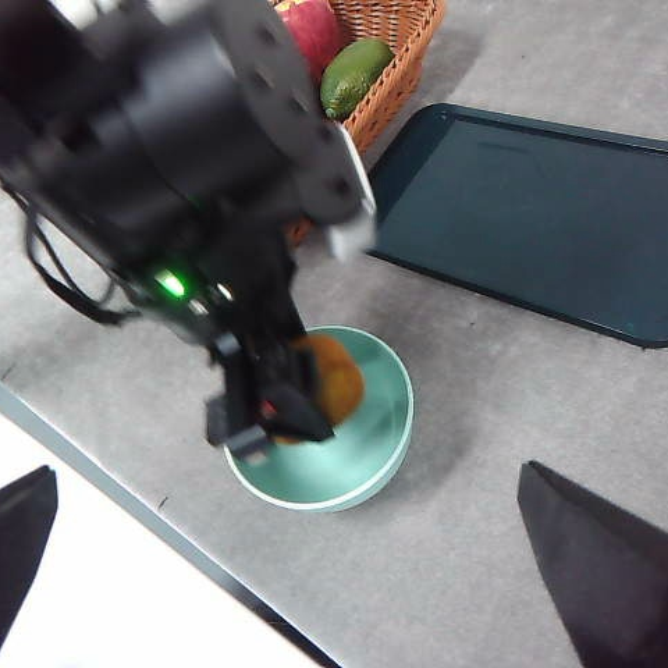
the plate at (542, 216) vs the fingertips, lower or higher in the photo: Higher.
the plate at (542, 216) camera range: 18.0 inches.
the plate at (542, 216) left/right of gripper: Right.
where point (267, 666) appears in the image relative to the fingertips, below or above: Below.
